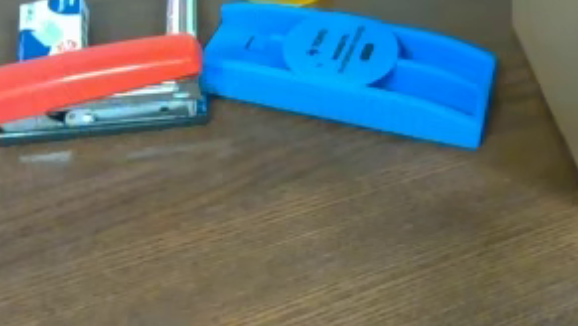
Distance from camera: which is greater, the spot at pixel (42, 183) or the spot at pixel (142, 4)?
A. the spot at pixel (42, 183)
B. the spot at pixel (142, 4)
B.
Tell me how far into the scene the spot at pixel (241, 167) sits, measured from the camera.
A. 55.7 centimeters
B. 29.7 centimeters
B.
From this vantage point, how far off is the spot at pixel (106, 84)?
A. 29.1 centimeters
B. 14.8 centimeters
A.
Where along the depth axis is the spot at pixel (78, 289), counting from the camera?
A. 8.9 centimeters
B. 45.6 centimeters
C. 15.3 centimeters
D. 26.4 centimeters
D.
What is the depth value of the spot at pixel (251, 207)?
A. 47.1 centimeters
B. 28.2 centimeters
B.
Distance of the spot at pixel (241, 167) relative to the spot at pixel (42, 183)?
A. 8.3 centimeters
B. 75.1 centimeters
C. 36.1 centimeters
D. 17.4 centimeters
A.
